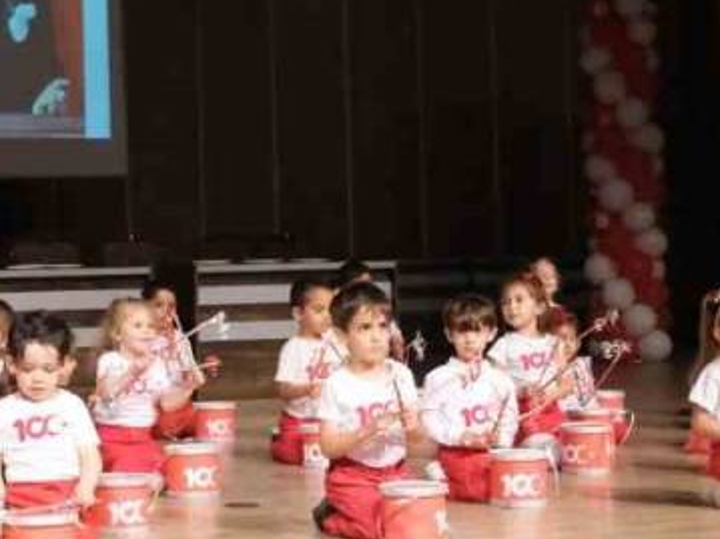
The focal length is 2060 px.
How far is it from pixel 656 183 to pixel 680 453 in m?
6.27

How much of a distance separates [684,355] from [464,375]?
25.9ft

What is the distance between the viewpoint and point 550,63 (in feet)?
53.0

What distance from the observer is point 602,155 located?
15155mm

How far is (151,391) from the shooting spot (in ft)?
28.2

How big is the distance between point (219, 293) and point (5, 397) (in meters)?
6.12

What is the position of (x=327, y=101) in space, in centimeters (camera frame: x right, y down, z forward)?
(-25, -128, 1567)

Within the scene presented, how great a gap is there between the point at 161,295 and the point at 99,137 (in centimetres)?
416

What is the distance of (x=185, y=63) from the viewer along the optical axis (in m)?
15.4

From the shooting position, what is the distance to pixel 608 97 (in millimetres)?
15181

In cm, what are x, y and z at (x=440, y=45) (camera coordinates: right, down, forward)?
(61, -173, 1594)

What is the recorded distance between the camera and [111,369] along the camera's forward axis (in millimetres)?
8414

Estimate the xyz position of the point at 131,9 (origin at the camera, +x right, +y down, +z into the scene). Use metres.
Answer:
(-1.70, -1.94, 15.23)

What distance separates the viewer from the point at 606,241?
49.4 ft

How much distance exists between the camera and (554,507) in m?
7.42

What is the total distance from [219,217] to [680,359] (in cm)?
349

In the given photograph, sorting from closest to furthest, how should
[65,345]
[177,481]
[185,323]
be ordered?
[65,345] → [177,481] → [185,323]

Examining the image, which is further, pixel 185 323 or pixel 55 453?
pixel 185 323

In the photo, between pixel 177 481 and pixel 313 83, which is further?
pixel 313 83

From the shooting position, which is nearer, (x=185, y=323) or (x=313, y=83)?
(x=185, y=323)

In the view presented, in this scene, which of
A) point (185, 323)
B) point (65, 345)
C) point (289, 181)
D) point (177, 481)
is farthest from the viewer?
point (289, 181)

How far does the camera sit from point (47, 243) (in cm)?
1349

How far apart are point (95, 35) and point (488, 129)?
3.74 m
